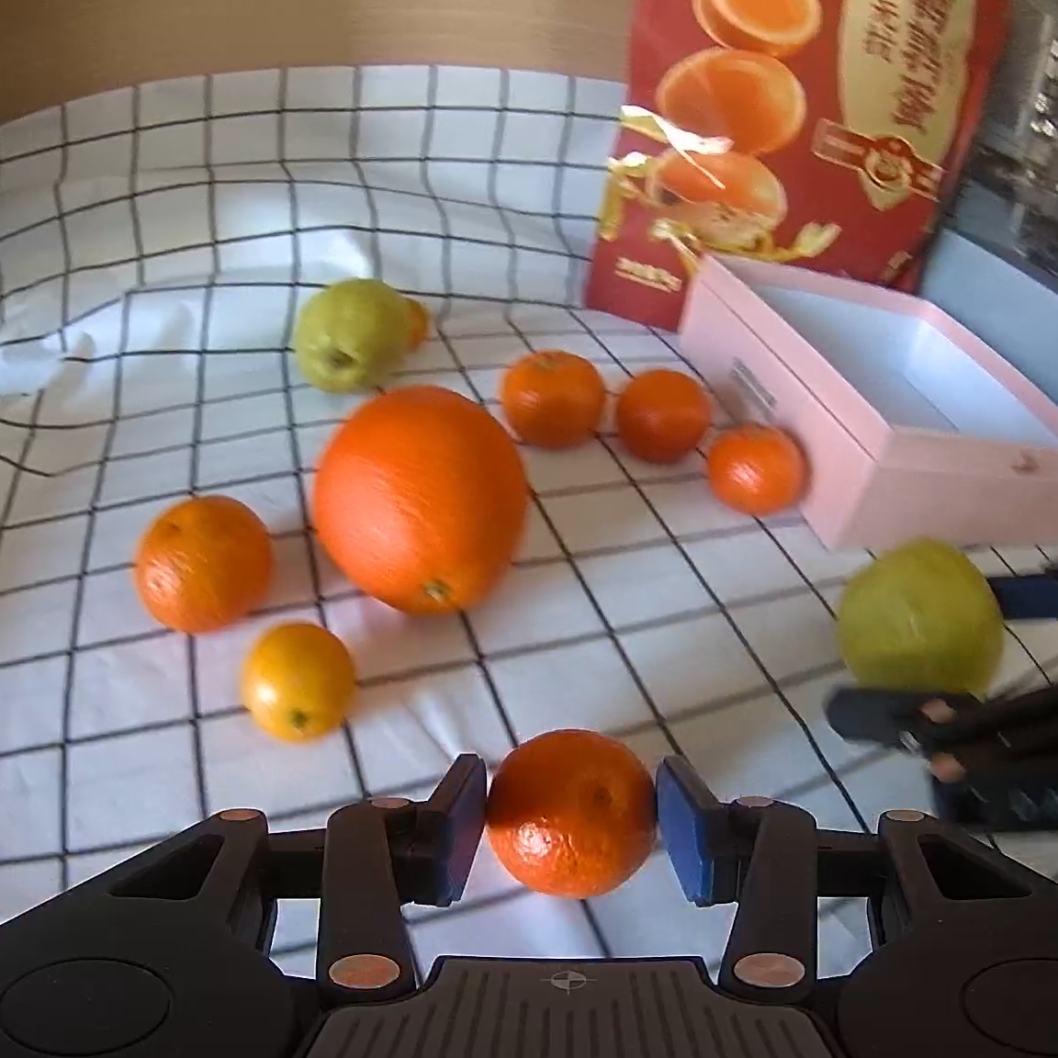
The big orange near <418, 482> width, in mm?
67 millimeters
Need the farther of the pink box and the big orange near <418, 482> from the camera.
The pink box
